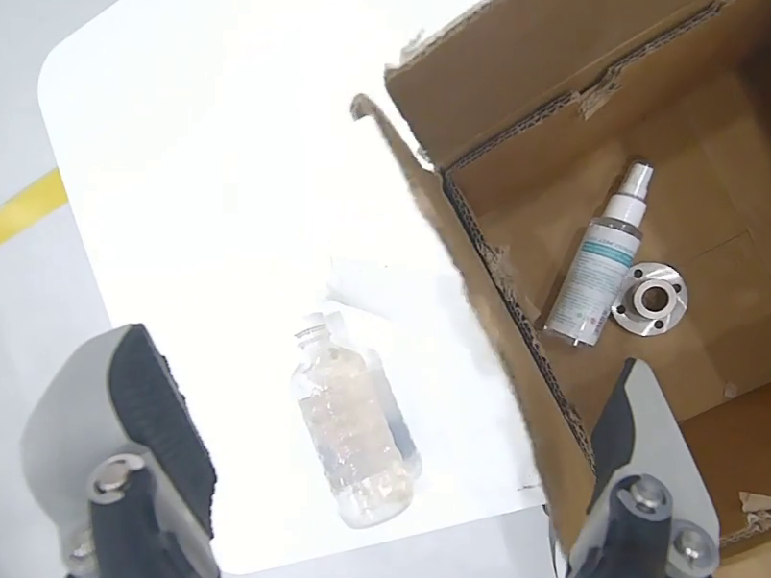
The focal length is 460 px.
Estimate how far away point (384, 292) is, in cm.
39.0
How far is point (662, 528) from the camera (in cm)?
8.0
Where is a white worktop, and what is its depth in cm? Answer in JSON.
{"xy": [224, 165], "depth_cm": 40.7}
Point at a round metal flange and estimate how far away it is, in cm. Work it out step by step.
Pixel: (651, 297)
Edge pixels: (636, 335), (670, 266)
Apparent span = √((670 − 636)² + (335 − 266)²) = 77 px
Physical span ≈ 5.7 cm
Distance from the camera = focal length × physical span ÷ apparent span = 460 × 5.7 ÷ 77 = 34.1 cm
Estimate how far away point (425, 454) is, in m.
0.401
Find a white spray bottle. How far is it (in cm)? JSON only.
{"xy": [605, 262], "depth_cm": 33.3}
